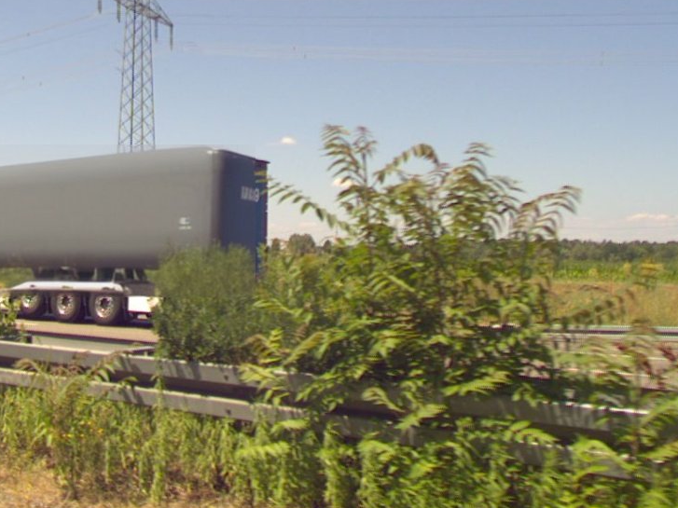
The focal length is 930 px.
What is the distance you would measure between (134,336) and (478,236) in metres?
2.89

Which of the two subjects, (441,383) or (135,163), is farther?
(135,163)

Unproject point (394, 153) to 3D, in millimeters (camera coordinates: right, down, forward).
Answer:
(261, -494, 4828)

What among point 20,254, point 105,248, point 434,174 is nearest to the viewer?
point 434,174

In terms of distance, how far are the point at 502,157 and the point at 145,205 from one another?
17.2 m

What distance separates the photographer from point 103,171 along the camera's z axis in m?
21.6

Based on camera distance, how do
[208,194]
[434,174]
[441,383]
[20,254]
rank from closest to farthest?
[434,174] → [441,383] → [208,194] → [20,254]

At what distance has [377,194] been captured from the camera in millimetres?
5154

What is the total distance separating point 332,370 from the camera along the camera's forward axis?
1293cm

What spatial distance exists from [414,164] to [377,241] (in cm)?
90

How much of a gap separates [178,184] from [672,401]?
16767mm

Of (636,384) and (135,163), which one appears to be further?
(135,163)

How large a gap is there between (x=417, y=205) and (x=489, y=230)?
2.99 ft

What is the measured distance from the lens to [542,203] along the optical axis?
188 inches

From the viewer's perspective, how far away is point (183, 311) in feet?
17.7

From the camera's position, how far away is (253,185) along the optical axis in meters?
19.5

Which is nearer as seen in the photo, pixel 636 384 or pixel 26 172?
pixel 636 384

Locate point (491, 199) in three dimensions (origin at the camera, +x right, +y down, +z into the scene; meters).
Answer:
(0.67, -0.24, 4.47)

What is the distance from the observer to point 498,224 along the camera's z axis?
182 inches

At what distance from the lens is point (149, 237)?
20.8 m

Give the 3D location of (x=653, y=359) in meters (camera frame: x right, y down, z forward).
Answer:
(1.20, 0.40, 4.07)

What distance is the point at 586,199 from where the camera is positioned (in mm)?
4659

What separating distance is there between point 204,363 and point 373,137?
889 centimetres
